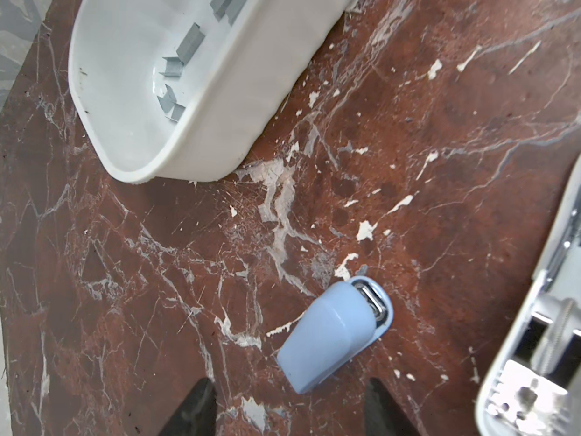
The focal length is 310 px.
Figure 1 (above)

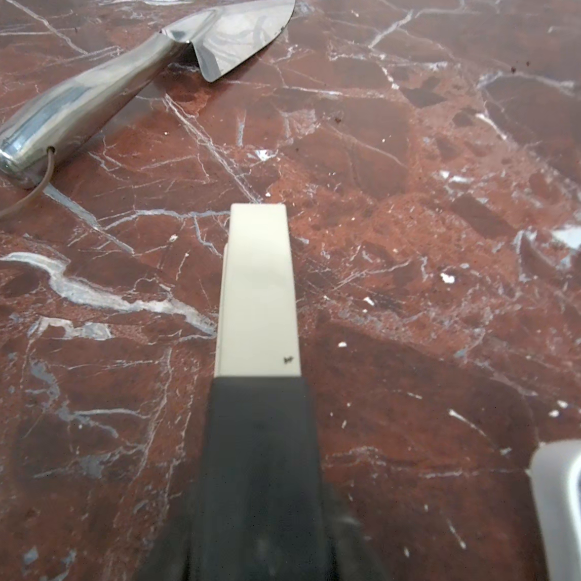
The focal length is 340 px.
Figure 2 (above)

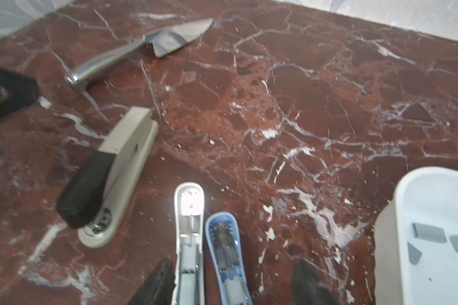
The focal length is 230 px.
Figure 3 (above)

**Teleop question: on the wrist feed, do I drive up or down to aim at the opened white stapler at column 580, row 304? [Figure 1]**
Up

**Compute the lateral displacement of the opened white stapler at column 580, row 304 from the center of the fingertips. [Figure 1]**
3.9 inches to the right

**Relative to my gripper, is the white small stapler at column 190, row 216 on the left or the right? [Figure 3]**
Left

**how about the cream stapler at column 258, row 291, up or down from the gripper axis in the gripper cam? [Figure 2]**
Up

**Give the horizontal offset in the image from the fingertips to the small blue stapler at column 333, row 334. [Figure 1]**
0.8 inches to the right

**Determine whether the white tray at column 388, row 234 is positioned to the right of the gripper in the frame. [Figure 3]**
Yep

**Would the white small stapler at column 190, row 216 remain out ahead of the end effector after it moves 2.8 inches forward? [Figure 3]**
Yep

